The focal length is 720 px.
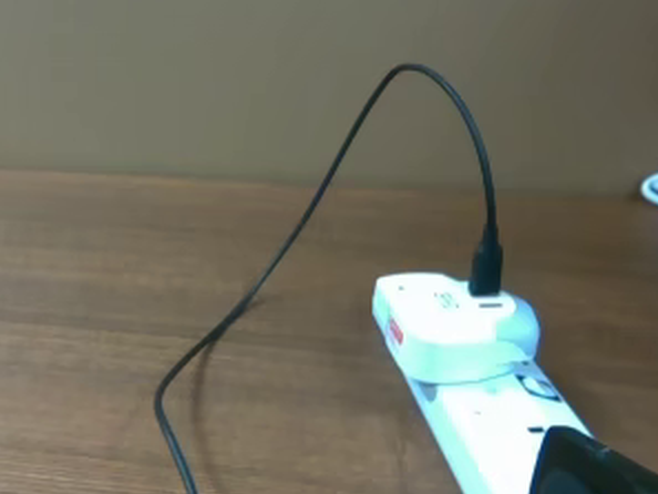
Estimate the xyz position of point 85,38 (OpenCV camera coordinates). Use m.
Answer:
(-0.204, -0.176, 0.573)

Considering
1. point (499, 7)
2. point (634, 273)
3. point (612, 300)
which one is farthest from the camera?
point (499, 7)

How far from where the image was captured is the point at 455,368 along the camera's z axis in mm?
370

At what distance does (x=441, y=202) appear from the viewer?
0.629 meters

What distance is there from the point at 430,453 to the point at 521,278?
19.5 centimetres

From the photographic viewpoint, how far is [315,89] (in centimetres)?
61.1

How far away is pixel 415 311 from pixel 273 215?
0.746 ft

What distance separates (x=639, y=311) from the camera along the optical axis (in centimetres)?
50.6

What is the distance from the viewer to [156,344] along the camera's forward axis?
0.419 m

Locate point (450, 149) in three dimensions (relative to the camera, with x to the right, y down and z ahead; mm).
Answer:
(102, -85, 647)

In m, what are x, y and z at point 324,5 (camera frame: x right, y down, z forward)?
(-0.004, -0.195, 0.577)

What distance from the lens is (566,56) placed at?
61.4 centimetres

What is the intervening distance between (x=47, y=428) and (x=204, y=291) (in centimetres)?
15.1

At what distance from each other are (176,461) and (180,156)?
0.347 meters

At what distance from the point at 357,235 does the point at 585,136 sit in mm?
227

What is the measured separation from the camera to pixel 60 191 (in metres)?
0.586

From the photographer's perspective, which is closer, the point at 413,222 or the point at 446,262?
the point at 446,262

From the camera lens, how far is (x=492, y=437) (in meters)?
0.347

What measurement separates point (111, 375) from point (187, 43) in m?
0.310

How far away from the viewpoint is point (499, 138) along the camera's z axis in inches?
25.42

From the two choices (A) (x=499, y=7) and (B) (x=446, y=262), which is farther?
(A) (x=499, y=7)

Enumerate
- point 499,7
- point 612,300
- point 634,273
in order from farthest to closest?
point 499,7
point 634,273
point 612,300

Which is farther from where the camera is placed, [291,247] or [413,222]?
[413,222]
